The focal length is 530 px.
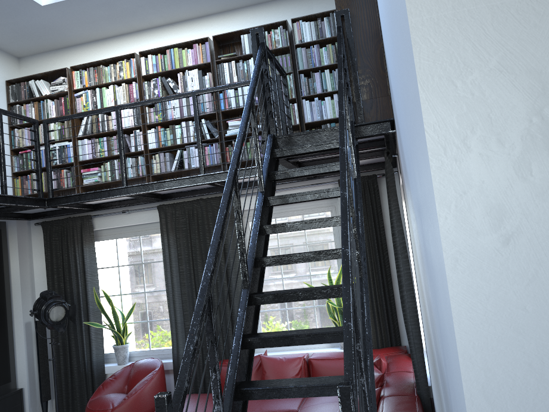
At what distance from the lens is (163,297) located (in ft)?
20.5

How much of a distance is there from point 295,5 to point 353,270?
4.44 meters

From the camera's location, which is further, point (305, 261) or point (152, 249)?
point (152, 249)

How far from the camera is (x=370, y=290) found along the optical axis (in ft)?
18.0

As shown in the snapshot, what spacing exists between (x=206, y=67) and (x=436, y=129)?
5207mm

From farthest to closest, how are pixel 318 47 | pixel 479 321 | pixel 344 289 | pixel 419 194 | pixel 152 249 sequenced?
pixel 152 249, pixel 318 47, pixel 344 289, pixel 419 194, pixel 479 321

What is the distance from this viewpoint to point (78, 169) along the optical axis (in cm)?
611

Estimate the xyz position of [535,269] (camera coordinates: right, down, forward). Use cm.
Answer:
(49, 12, 99)

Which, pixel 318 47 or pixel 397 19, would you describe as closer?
pixel 397 19

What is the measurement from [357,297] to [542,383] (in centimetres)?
128

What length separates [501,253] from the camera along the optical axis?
3.29 ft

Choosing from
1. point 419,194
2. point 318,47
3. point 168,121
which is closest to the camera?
point 419,194

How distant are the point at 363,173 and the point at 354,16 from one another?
7.23ft

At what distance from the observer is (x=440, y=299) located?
4.36 feet

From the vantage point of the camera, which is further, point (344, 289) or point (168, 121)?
point (168, 121)

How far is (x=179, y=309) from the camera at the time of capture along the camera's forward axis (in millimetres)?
5937

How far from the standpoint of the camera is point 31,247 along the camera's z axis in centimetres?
652

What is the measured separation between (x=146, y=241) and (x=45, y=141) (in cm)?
164

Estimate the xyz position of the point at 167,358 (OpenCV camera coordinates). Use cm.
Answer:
(-125, 178, 619)

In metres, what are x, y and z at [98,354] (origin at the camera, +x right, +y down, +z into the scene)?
(-2.04, 1.72, 6.14)

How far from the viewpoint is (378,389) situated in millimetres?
3933

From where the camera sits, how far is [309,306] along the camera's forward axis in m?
5.84

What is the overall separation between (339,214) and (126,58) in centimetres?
307
